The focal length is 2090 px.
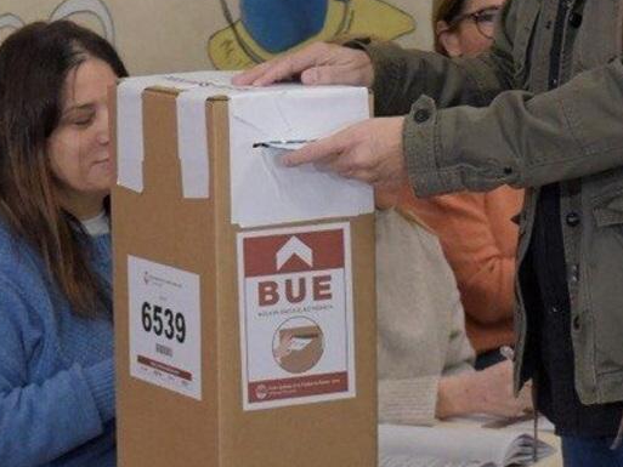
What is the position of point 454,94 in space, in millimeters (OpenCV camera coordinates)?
(152, -149, 2215)

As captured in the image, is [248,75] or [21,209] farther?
[21,209]

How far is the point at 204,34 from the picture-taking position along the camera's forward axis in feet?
11.9

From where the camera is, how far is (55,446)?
97.4 inches

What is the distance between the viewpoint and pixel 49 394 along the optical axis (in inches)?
97.7

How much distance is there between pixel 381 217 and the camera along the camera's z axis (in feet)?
10.1

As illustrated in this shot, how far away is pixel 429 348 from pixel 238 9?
3.02 feet

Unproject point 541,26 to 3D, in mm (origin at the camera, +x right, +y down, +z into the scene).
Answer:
(227, -206, 2051)

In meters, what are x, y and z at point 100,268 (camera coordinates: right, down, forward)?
(-0.27, 0.04, 2.70)

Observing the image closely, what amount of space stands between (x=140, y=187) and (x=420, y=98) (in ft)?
1.15

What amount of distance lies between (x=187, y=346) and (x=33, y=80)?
2.10 ft

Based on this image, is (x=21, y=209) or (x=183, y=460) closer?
(x=183, y=460)

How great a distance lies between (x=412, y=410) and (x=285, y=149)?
31.3 inches

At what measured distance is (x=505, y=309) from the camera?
11.0ft

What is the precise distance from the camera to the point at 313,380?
2102 mm

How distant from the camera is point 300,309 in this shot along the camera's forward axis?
2078mm

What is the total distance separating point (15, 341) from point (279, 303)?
580mm

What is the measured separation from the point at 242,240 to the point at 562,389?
1.12 feet

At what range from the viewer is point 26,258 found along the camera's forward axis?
2583 mm

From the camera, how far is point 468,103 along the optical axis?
7.34ft
